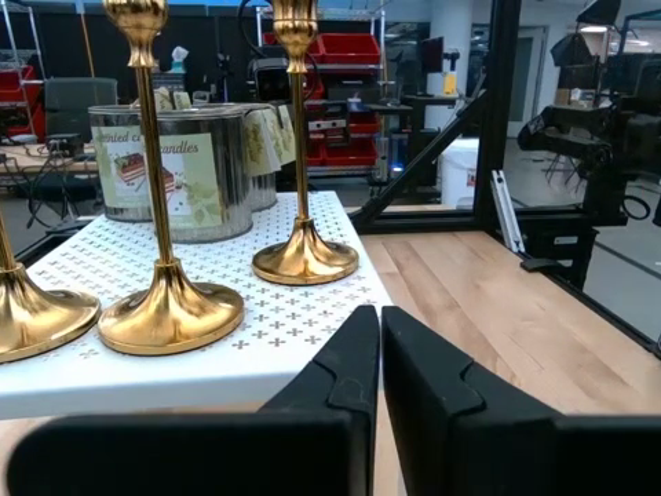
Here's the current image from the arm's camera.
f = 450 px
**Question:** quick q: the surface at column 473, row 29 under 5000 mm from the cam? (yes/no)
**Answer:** Yes.

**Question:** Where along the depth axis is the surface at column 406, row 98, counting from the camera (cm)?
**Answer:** ~349.3 cm.

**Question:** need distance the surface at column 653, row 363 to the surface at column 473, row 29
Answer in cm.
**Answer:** ~448.2 cm.

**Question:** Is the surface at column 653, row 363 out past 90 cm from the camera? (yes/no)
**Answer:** No.

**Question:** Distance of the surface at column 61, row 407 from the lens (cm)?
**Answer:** ~17.1 cm.

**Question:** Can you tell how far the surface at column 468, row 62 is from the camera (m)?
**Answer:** ~4.249 m.

